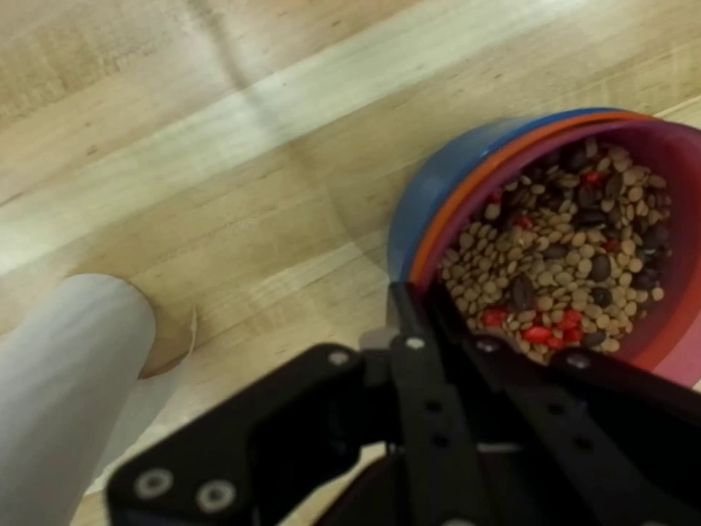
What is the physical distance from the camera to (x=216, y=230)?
0.237m

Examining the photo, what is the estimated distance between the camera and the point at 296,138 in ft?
0.731

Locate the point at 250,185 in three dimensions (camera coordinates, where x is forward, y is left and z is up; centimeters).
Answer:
(23.0, 4.3, 3.4)

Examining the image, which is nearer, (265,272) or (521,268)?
(521,268)

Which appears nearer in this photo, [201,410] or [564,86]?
[564,86]

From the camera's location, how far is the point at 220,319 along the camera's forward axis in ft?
0.840

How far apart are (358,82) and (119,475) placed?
17.4 centimetres

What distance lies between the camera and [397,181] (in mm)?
233

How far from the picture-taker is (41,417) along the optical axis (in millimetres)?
163

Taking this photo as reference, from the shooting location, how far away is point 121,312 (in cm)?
22.6

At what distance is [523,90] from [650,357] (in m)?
0.114

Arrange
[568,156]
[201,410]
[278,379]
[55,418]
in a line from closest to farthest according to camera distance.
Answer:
[278,379]
[55,418]
[568,156]
[201,410]

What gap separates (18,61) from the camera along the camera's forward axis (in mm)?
203

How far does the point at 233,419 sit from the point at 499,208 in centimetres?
15.0

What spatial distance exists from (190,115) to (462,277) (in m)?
0.129

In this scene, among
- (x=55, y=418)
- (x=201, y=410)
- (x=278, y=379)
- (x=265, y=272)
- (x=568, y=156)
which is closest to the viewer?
(x=278, y=379)

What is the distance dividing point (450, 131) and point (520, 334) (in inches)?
3.47

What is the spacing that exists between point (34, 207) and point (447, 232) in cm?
17.9

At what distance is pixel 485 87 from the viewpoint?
0.719 feet

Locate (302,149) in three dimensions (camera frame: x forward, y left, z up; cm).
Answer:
(22.5, 2.0, 4.8)

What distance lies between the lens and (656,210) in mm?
206

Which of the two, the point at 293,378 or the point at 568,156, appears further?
the point at 568,156

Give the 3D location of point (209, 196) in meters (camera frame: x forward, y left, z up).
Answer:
(0.231, 0.061, 0.029)
